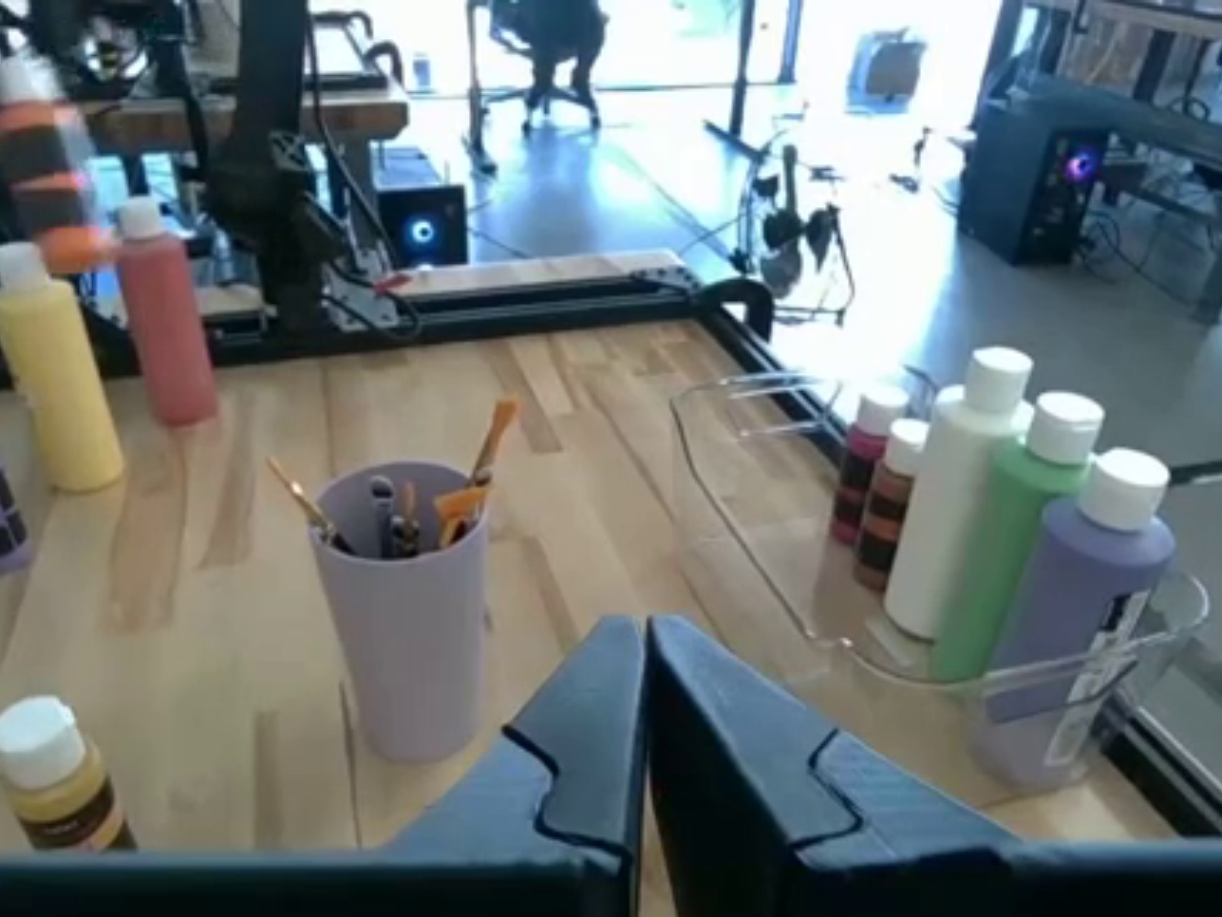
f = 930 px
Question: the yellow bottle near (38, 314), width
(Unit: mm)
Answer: 48 mm.

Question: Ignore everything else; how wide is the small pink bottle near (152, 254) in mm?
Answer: 49 mm.

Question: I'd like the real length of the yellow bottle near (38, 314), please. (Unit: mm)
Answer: 164 mm.

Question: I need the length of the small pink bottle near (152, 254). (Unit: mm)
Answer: 165 mm.

